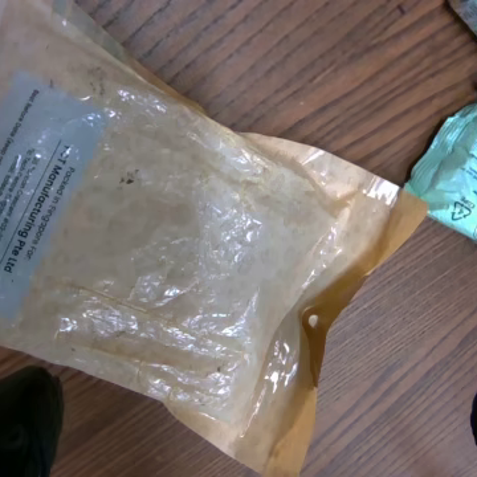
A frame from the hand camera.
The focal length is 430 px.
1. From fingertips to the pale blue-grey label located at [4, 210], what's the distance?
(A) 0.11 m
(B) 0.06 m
(A)
